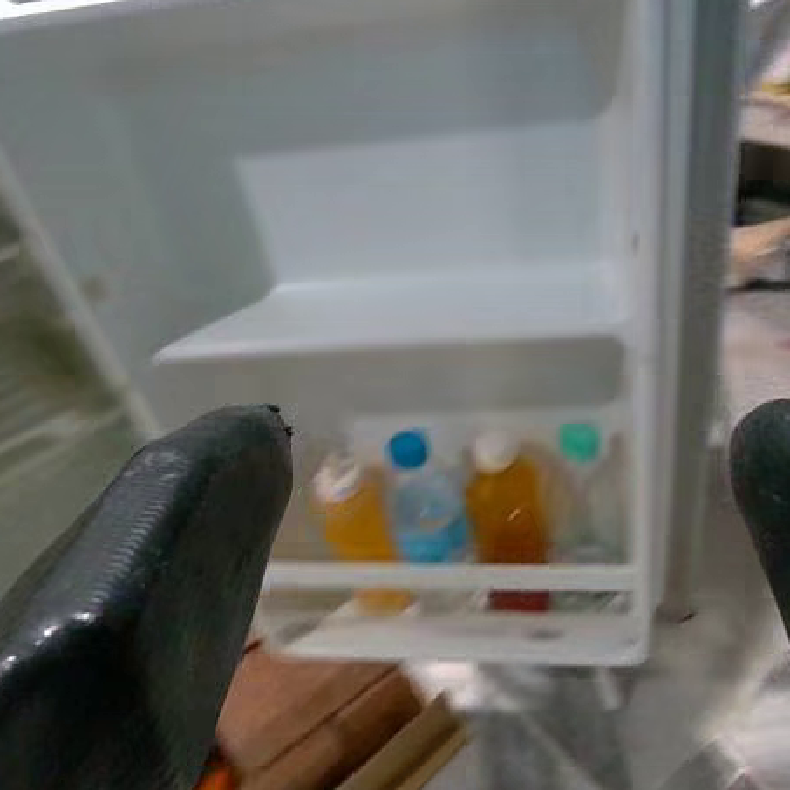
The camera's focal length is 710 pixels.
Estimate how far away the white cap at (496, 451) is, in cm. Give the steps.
True size ≈ 3.5 cm
Endpoints: (473, 451), (518, 451)
Apparent size = 518 − 473 = 45 px
Depth = focal length × true size ÷ apparent size = 710 × 3.5 ÷ 45 = 55.2 cm
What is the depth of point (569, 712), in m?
0.93
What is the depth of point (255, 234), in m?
0.48
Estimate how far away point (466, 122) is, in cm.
41.4
